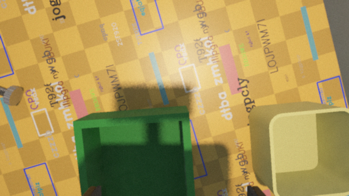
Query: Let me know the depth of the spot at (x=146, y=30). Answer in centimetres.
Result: 29.5 centimetres
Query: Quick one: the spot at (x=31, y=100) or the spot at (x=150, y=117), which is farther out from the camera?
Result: the spot at (x=31, y=100)
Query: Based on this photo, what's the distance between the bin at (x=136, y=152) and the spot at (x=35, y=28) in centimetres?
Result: 19.5 centimetres
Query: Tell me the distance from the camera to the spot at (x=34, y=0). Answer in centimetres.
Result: 29.1 centimetres
